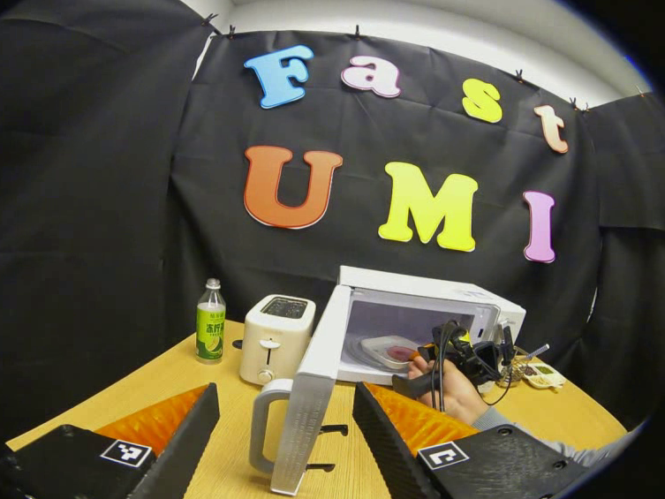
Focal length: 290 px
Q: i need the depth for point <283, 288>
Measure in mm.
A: It's about 864mm away.
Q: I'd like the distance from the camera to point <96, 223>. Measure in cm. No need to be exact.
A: 58cm.
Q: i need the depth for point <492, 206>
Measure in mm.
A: That's 882mm.
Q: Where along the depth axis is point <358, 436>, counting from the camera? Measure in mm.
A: 363mm from the camera.
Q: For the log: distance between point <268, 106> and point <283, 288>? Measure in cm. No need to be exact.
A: Around 72cm.
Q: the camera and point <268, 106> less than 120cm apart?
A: yes
